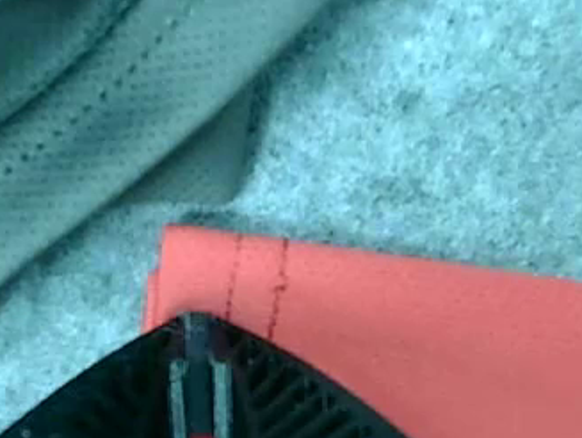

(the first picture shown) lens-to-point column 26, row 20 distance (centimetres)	9.8
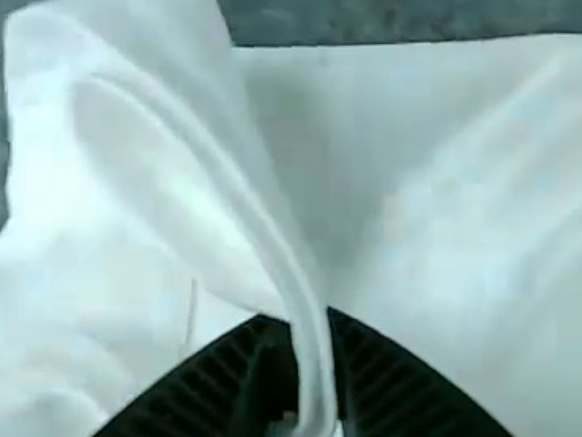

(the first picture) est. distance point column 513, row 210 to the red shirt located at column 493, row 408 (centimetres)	3.0
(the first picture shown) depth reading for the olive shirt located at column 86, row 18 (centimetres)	9.9
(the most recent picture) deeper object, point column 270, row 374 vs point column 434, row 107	point column 434, row 107
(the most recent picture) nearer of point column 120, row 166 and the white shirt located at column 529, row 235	point column 120, row 166
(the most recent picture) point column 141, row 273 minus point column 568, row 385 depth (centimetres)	-2.5
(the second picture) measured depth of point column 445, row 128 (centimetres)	17.4
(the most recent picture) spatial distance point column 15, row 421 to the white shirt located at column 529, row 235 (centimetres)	12.6
